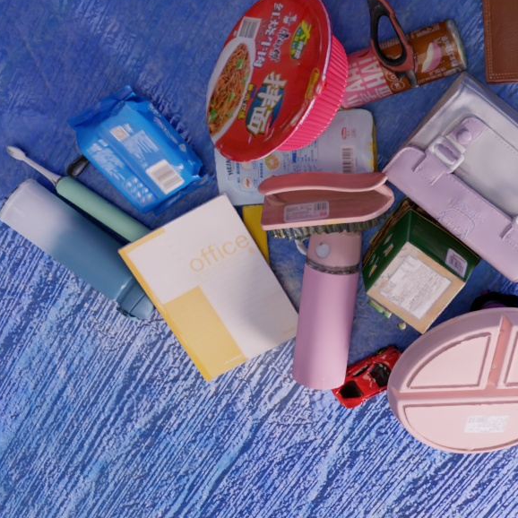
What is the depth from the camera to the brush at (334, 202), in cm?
89.7
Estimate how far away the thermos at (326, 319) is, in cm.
97.2
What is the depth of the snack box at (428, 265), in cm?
91.8
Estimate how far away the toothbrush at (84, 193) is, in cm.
100.8
